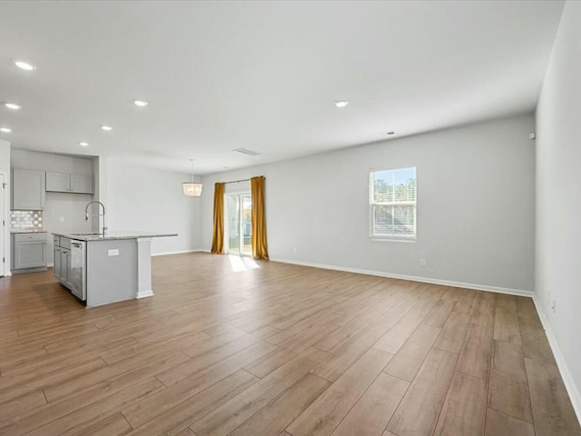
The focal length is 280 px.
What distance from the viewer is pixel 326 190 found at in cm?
644

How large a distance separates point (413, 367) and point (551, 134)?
2.59 meters

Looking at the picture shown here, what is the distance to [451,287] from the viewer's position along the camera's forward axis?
4.72 m

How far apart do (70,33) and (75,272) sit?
3.12m

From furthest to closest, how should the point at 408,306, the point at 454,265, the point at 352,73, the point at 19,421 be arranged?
1. the point at 454,265
2. the point at 408,306
3. the point at 352,73
4. the point at 19,421

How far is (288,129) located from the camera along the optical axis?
15.5 feet

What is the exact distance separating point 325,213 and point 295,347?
4235 mm

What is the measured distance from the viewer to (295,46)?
246cm

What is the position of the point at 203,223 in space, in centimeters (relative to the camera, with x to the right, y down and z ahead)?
(-311, 18, 965)

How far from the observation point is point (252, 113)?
4.03 m

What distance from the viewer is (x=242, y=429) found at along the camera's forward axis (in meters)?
1.52

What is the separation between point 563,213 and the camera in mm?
2306

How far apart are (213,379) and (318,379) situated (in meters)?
0.76

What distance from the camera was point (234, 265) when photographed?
6.70m

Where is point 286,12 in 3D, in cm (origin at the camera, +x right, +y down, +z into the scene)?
(-4, -153, 205)

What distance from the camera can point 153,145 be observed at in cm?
568

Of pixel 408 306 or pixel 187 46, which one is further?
pixel 408 306

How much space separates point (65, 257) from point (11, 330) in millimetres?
1771

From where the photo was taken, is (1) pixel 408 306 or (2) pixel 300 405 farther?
(1) pixel 408 306

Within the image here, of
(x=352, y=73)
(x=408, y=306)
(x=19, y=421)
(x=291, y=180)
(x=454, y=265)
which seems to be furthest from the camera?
(x=291, y=180)

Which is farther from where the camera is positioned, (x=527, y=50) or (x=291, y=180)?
(x=291, y=180)

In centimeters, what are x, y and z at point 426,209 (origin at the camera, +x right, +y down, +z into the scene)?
(243, -15, 510)

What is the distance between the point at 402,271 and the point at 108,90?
543 centimetres
